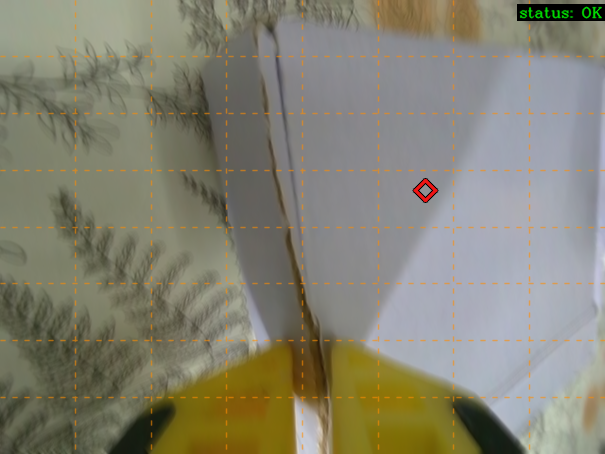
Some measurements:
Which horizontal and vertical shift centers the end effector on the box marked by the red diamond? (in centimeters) right: 3.4 and up: 3.4
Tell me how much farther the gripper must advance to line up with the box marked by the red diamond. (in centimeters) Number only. 3.4
